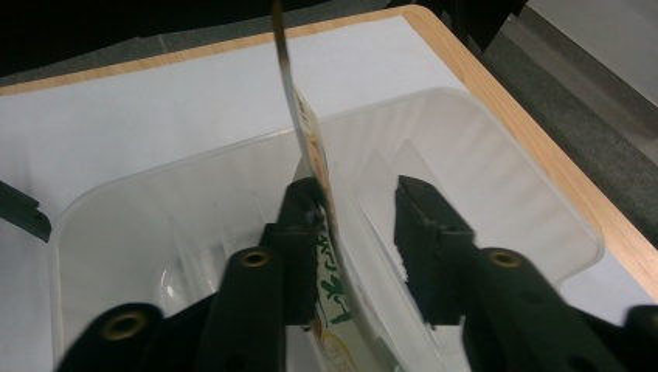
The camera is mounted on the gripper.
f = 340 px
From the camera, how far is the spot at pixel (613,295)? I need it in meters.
The spot at pixel (613,295) is at a depth of 0.247m.
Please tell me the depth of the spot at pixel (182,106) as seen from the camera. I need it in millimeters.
In this image, the depth of the spot at pixel (182,106) is roughly 305mm.
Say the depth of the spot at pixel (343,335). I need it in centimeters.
Seen from the camera, the spot at pixel (343,335) lies at a depth of 14.9cm.
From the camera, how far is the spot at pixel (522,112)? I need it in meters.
The spot at pixel (522,112) is at a depth of 0.364m.
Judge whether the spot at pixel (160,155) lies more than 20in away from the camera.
No.
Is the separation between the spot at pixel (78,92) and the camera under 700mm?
Yes.
